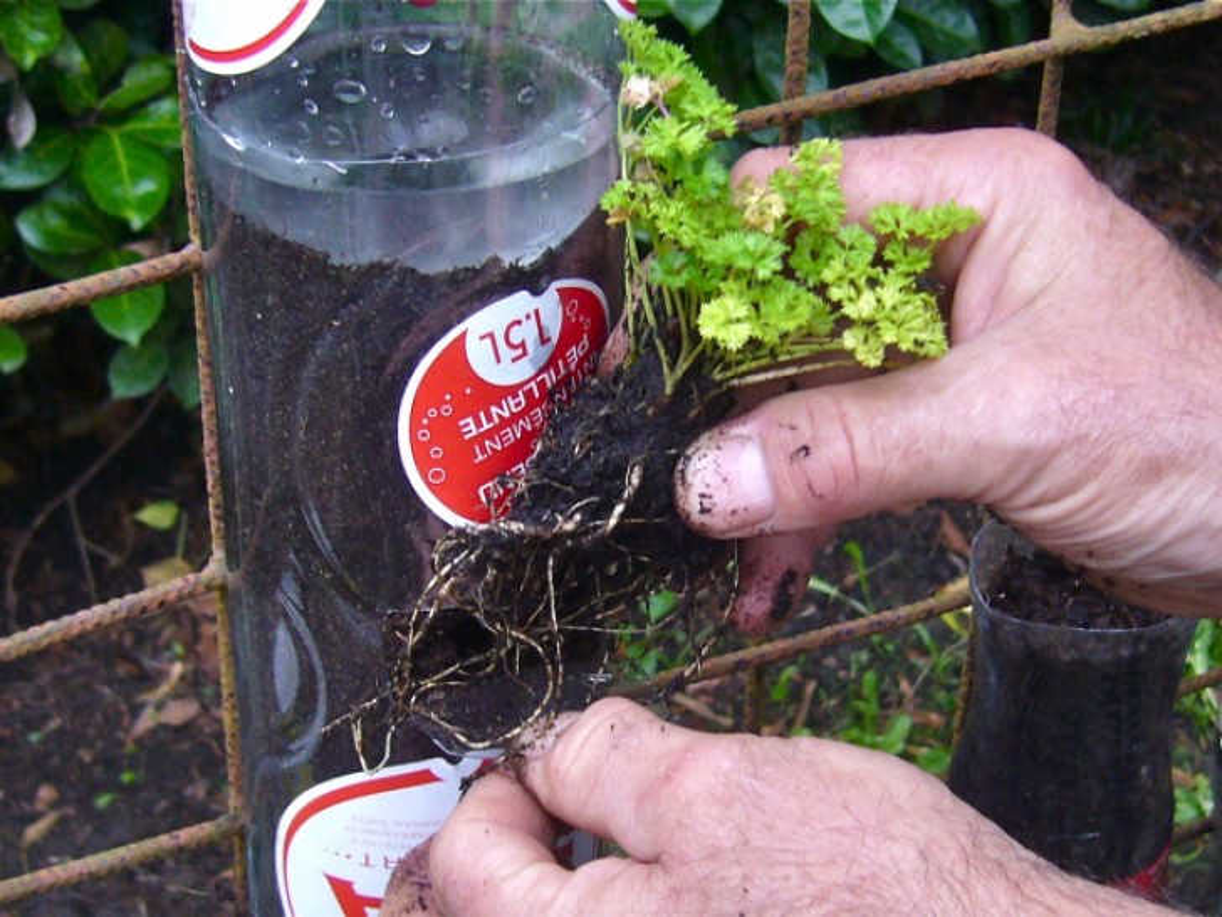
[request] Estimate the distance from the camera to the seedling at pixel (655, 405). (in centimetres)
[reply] 48.8 cm
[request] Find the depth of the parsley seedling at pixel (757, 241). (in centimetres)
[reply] 45.9 cm
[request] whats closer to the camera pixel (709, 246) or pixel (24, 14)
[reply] pixel (709, 246)
